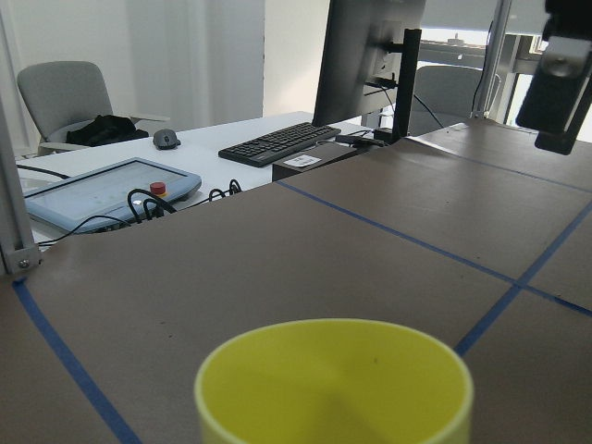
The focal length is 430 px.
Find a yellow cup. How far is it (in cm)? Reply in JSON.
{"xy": [324, 381], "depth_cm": 15.4}
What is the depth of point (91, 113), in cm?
178.4
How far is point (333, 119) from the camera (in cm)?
95.1
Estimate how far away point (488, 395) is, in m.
0.337
